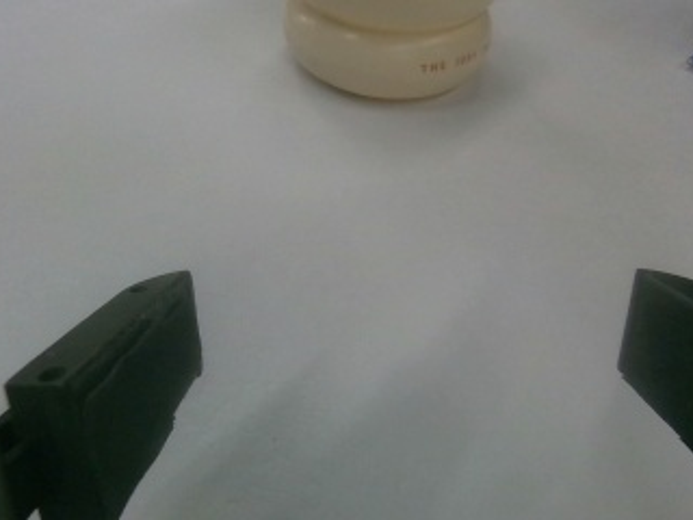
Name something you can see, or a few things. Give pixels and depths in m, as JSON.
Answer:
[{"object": "jar", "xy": [388, 50], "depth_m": 0.198}]

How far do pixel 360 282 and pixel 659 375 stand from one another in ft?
0.30

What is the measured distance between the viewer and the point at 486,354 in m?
0.14

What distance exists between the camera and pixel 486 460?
0.12 m

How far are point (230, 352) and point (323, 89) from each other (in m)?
0.14

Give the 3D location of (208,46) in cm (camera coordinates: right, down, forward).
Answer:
(-7.2, -11.2, 24.9)

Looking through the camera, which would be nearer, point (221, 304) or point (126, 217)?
point (221, 304)

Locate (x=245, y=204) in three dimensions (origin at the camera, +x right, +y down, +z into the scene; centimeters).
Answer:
(-3.7, -2.1, 17.7)

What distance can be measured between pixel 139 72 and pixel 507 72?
187mm

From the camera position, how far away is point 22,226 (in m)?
0.17

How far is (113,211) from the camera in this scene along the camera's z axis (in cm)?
17.3

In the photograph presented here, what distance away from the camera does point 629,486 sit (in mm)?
118

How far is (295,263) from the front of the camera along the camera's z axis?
0.528 feet

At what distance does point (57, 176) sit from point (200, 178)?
0.05 metres

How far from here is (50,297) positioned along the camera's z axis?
0.489 feet

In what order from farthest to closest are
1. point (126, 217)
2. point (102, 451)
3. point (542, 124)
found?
point (542, 124) → point (126, 217) → point (102, 451)

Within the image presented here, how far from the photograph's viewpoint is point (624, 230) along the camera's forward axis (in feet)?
0.58

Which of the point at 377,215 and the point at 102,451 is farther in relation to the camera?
the point at 377,215
